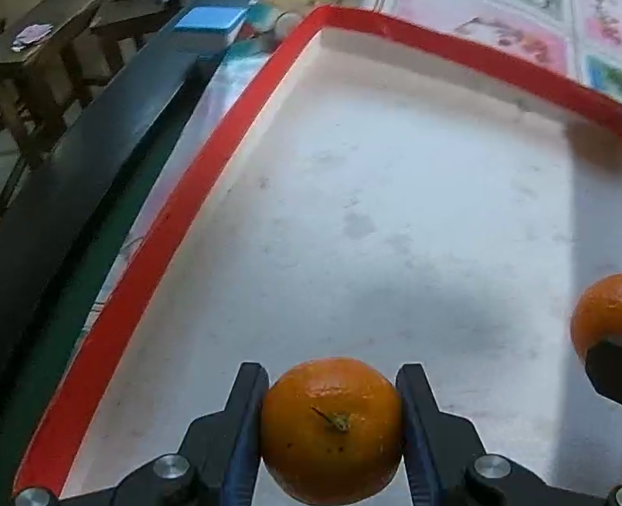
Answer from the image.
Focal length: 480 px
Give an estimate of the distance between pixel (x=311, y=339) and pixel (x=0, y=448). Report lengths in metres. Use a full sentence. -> The Euclidean distance from pixel (x=311, y=339) to pixel (x=0, y=448) measures 0.134m.
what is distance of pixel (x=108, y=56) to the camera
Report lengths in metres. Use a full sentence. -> The image puts pixel (x=108, y=56) at a depth of 0.953m.
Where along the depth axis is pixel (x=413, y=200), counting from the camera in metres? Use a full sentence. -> From the viewpoint of this photo, pixel (x=413, y=200) is 0.196m away.
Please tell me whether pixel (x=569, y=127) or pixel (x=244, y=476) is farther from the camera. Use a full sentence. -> Of pixel (x=569, y=127) and pixel (x=244, y=476), the camera is farther from pixel (x=569, y=127).
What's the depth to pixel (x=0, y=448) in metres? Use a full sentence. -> Seen from the camera, pixel (x=0, y=448) lies at a depth of 0.149m.
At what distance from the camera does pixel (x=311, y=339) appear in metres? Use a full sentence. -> The distance between the lens and pixel (x=311, y=339) is 0.163m.
